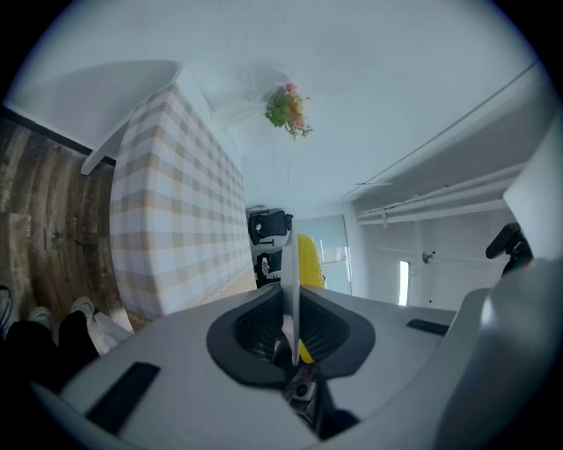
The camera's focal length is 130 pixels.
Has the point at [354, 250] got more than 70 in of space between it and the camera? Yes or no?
yes
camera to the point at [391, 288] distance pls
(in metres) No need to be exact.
2.63 m
